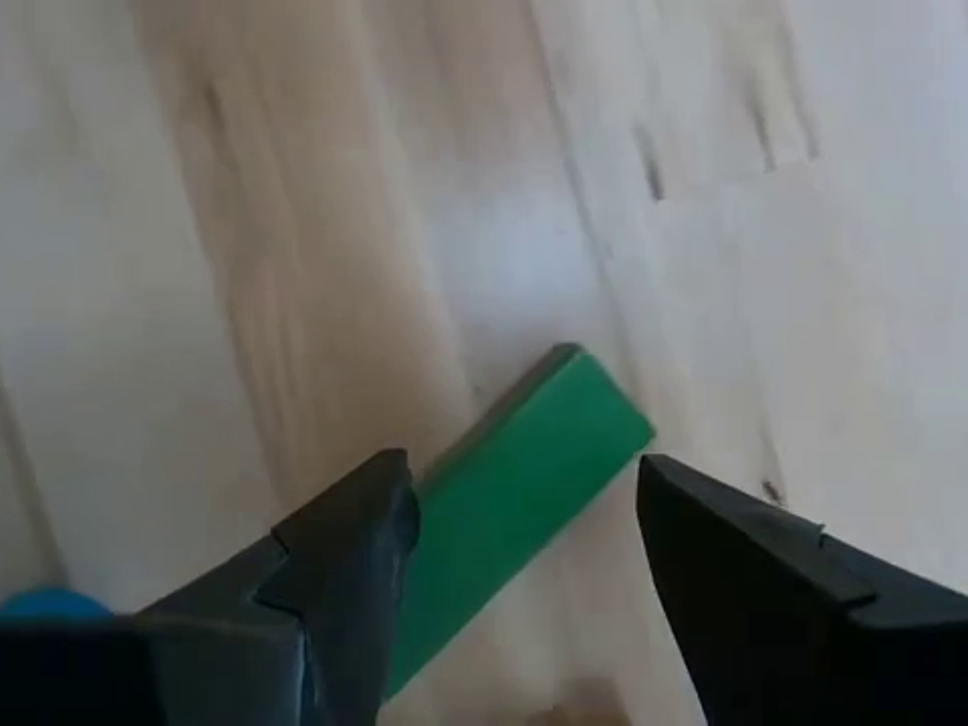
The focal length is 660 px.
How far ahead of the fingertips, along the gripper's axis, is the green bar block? about 0.6 in
